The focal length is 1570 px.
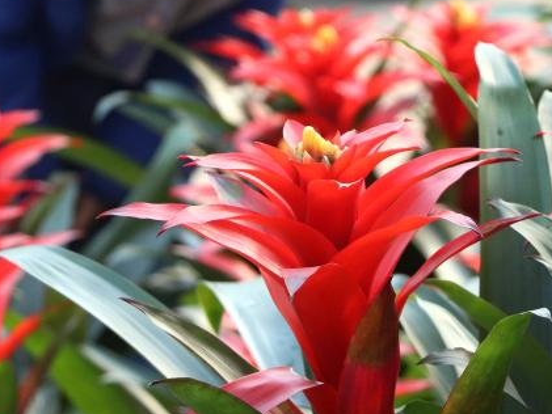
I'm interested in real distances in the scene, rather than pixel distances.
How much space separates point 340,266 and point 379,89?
0.86 metres

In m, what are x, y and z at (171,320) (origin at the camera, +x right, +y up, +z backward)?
(-0.07, -0.08, -1.08)

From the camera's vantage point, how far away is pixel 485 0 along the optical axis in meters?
5.44

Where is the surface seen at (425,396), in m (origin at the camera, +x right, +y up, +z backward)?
(0.12, -0.15, -1.29)

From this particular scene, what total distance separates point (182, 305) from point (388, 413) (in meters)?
0.78

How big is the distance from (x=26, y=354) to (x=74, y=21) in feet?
3.23

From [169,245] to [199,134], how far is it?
0.15m

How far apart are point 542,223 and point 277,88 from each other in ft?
2.69

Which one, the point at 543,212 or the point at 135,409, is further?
the point at 135,409

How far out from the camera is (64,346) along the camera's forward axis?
1580 mm

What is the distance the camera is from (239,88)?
7.12ft

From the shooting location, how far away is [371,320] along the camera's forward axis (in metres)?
0.99

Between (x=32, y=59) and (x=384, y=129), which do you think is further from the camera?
(x=32, y=59)

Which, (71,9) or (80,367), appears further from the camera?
(71,9)

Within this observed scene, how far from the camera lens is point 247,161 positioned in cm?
101

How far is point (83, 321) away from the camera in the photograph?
1.62 m

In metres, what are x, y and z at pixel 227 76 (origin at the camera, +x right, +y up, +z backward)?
(-0.09, 0.23, -2.78)

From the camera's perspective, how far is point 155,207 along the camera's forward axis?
1018mm

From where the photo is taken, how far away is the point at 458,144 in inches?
72.7

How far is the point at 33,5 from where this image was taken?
2602 mm

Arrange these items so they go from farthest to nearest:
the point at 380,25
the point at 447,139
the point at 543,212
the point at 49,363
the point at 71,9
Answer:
the point at 380,25
the point at 71,9
the point at 447,139
the point at 49,363
the point at 543,212

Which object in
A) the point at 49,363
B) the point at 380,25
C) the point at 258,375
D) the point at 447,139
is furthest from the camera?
the point at 380,25

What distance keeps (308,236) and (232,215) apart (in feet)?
0.16
